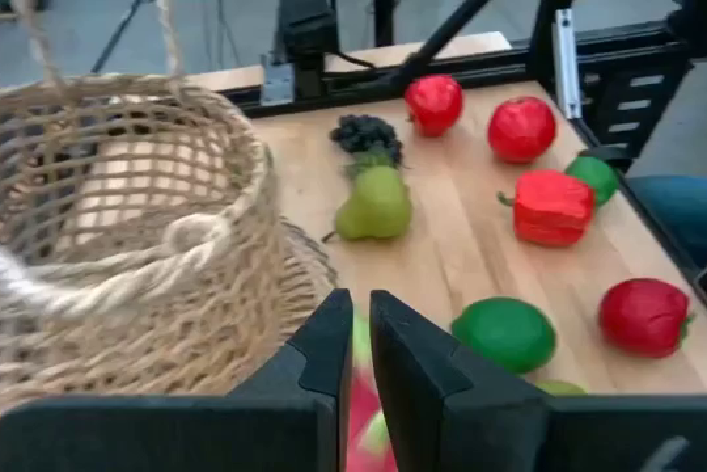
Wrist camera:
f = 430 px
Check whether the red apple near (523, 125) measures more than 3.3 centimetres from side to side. yes
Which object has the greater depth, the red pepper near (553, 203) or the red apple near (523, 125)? the red apple
